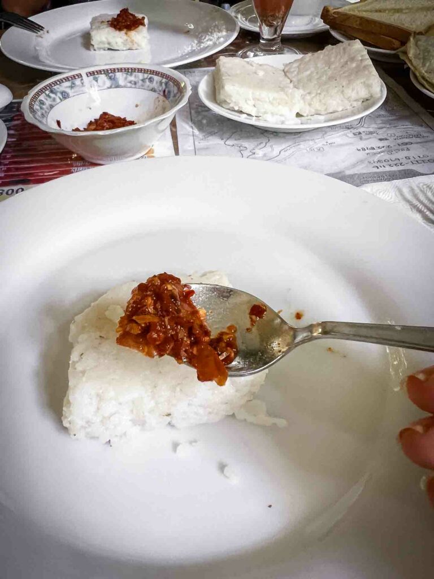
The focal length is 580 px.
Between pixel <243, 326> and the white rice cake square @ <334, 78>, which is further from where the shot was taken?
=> the white rice cake square @ <334, 78>
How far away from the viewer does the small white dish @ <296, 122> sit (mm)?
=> 503 millimetres
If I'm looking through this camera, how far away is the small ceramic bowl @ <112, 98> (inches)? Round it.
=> 20 inches
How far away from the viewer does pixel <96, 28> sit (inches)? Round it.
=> 24 inches
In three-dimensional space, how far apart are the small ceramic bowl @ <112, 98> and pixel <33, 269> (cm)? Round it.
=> 20 centimetres
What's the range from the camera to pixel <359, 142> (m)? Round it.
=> 0.51 metres
